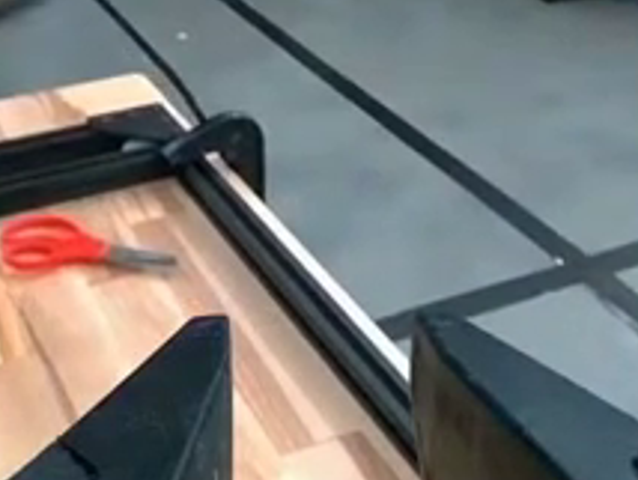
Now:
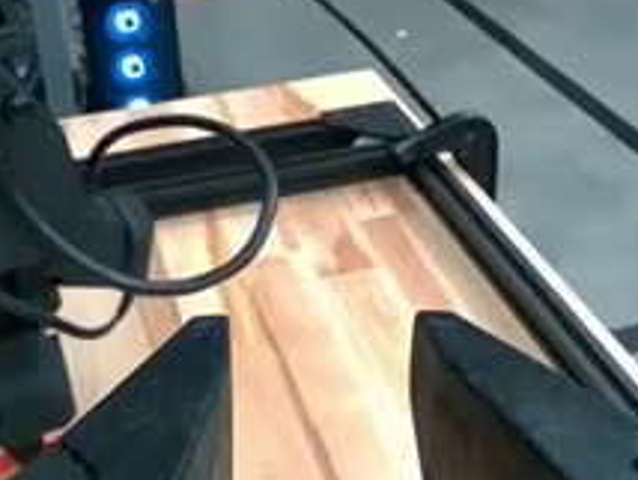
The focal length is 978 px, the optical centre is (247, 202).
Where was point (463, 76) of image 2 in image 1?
[242, 76]
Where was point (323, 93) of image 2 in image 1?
[91, 99]
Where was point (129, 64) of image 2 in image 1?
out of view
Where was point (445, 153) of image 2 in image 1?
[212, 154]
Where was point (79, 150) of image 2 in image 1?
out of view
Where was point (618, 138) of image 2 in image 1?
[391, 132]
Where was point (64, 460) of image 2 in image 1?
on the gripper
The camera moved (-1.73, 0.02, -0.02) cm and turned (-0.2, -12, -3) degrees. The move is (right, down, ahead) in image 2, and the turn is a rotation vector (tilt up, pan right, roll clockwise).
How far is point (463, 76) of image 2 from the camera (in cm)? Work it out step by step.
Same point in image 1: (242, 76)
Lens distortion: small
Without the rotation = (242, 76) rotated by (0.2, 12, 3) degrees = (457, 75)
Disparity in x = 457 - 463 = -6 px, too small to triangulate
Depth ≈ 286.2 cm
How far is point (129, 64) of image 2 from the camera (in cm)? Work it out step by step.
Same point in image 1: out of view, so can't triangulate
Depth ≈ 243.2 cm
